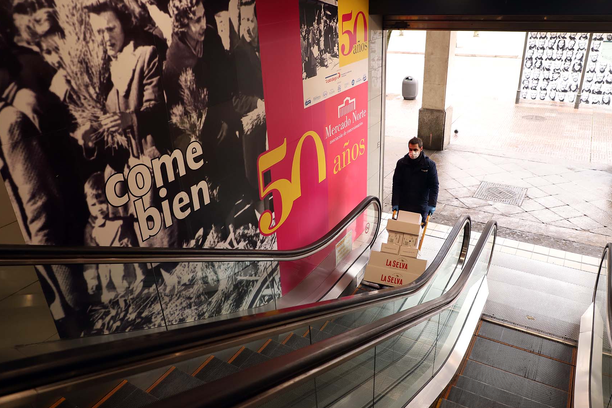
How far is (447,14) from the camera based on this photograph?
5.61 m

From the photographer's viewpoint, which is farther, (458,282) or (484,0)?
(484,0)

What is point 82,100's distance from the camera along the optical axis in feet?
9.45

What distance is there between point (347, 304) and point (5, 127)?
2.10 m

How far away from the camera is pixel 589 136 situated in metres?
11.0

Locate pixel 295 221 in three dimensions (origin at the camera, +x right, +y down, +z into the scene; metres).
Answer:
(-0.12, 0.20, 5.38)

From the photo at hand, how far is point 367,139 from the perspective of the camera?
6.92 meters

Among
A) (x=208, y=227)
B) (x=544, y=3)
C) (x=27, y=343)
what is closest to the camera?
(x=27, y=343)

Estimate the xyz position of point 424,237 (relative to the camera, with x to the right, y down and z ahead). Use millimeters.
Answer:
(1797, 509, 7229)

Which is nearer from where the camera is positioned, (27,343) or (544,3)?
(27,343)

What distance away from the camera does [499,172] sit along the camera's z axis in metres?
9.31

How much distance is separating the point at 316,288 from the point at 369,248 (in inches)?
60.0

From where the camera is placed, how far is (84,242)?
119 inches

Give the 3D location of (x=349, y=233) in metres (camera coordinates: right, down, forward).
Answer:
(0.59, 0.39, 6.36)

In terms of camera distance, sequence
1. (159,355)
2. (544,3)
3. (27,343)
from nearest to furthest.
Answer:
(159,355) < (27,343) < (544,3)

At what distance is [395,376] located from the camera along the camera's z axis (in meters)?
3.24

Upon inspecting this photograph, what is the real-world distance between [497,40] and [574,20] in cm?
2251

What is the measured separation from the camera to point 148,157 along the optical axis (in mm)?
3368

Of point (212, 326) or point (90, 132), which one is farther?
point (90, 132)

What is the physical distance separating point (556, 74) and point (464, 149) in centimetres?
451

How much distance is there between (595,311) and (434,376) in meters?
1.98

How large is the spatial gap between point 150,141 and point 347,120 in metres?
3.28

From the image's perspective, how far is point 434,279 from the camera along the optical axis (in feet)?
15.6
